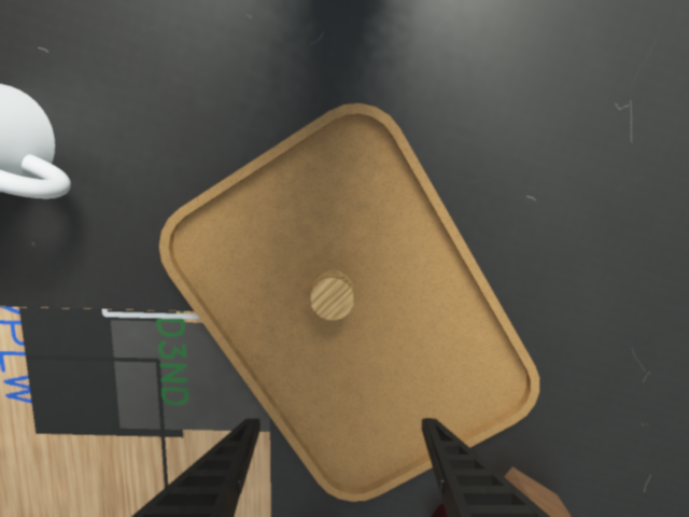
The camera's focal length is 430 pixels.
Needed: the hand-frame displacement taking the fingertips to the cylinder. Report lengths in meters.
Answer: left by 0.006 m, up by 0.017 m, forward by 0.109 m
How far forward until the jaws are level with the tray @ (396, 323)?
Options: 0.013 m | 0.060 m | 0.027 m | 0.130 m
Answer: 0.130 m
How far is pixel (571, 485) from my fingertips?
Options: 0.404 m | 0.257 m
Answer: 0.257 m
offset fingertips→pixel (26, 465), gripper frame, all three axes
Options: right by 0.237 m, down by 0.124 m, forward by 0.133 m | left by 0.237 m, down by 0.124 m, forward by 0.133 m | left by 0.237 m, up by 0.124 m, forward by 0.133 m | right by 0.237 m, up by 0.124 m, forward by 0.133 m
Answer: left by 0.237 m, down by 0.124 m, forward by 0.133 m
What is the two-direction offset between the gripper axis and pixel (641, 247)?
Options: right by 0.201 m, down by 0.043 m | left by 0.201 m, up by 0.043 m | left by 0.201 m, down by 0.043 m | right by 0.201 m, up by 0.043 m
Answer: right by 0.201 m, up by 0.043 m
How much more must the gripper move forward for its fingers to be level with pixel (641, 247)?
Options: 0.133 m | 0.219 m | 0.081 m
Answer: 0.133 m
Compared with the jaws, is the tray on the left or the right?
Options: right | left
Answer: right
